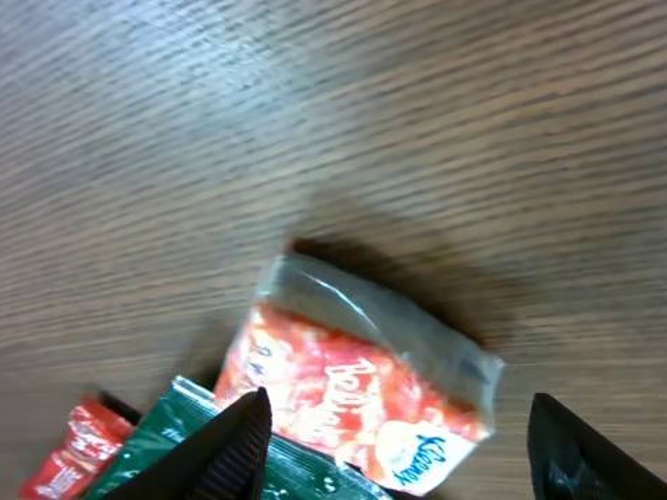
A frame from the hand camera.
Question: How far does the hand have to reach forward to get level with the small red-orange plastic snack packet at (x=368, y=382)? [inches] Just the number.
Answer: 0.7

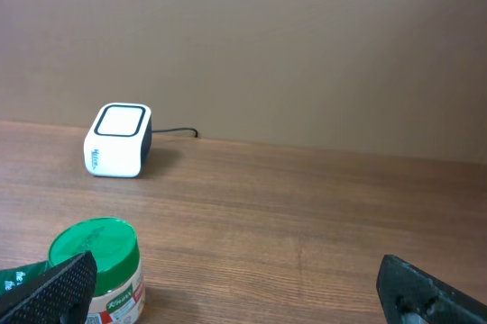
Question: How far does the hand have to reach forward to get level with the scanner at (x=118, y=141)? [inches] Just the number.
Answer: 13.9

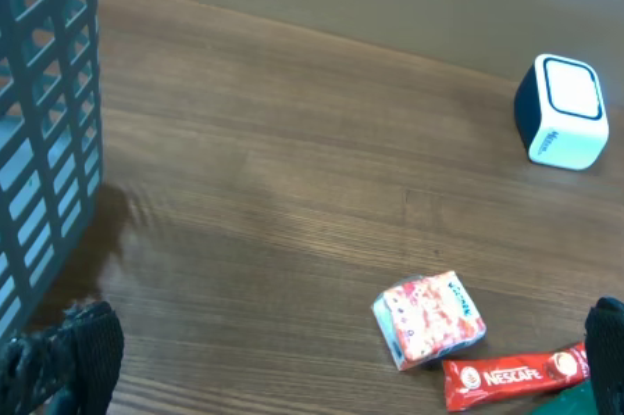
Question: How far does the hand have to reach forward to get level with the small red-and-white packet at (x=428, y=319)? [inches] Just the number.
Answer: 6.9

